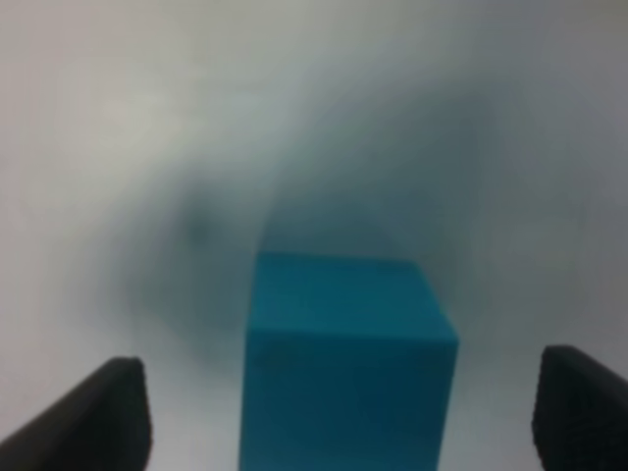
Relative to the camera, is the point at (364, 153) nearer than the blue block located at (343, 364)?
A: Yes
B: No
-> B
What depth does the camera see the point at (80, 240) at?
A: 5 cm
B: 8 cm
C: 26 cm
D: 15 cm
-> D
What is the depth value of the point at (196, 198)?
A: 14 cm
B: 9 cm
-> A
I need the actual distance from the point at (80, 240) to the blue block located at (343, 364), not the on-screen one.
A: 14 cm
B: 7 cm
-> B
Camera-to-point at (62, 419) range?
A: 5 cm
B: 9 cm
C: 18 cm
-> B
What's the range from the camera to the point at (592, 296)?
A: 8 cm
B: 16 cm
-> B
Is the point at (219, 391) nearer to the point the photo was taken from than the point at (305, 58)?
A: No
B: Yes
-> A
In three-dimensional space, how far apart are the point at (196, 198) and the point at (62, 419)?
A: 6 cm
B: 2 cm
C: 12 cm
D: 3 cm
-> A
